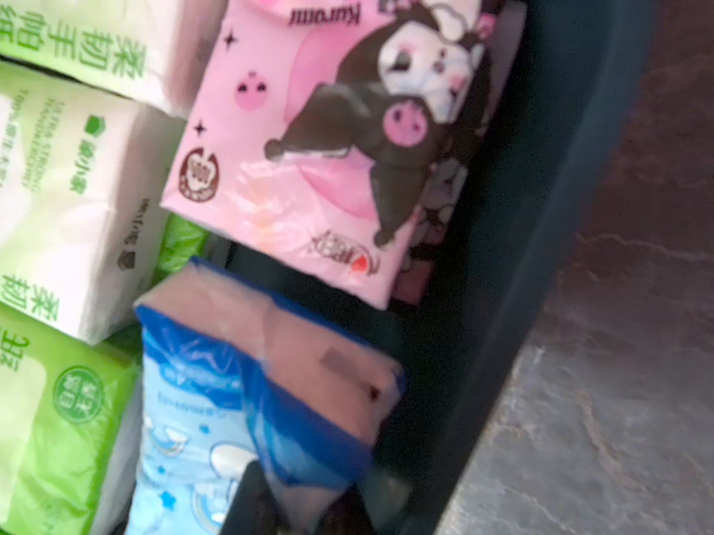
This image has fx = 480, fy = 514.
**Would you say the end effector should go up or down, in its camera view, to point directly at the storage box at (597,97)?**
up

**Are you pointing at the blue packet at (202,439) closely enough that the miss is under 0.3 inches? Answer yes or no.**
no

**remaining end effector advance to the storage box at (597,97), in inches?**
0.4 inches

